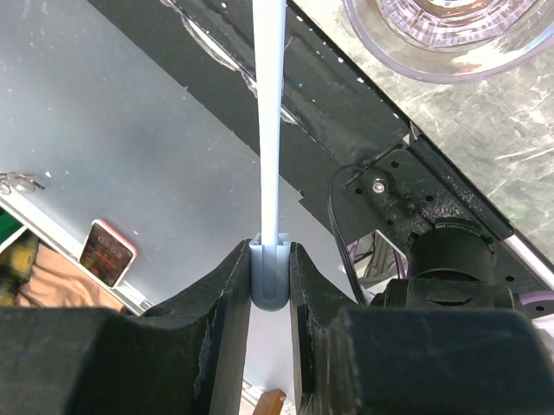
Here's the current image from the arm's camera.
<question>What's the camera depth reading for point <20, 154>, in centimetres?</question>
<answer>Roughly 47.2 cm from the viewpoint.</answer>
<question>What's the depth of point <66, 210> in this frame, in centimetres?</question>
<answer>Roughly 50.8 cm.</answer>
<question>Point <66, 210> is how far from point <117, 85>, in centimetres?</question>
<answer>About 26.8 cm, straight-line.</answer>
<question>What's farther from the viewpoint: point <289, 131> or point <117, 85>?</question>
<answer>The more distant is point <117, 85>.</answer>
<question>which one closer to camera, point <215, 159> or point <347, 99>?</question>
<answer>Point <347, 99> is closest.</answer>
<question>the camera and point <407, 81> more than 40 cm apart?</question>
<answer>nope</answer>
